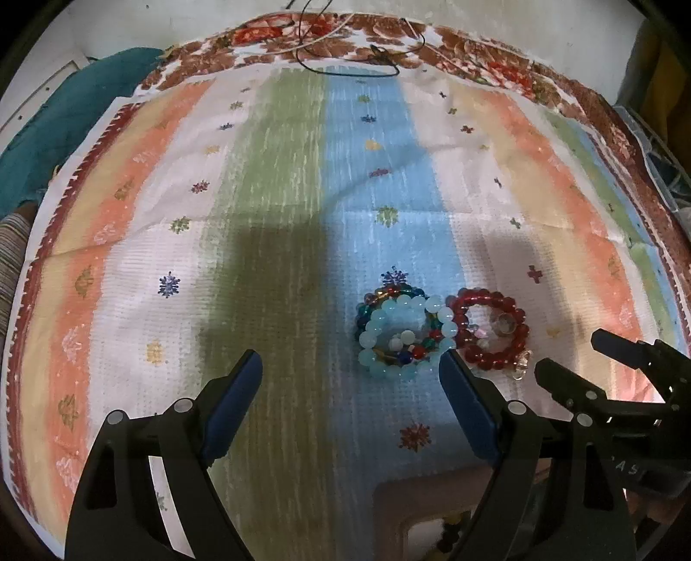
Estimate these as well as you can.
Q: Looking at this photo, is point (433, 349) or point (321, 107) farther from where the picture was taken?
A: point (321, 107)
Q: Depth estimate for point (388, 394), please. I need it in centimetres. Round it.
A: 16 centimetres
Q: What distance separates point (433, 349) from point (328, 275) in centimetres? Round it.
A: 9 centimetres
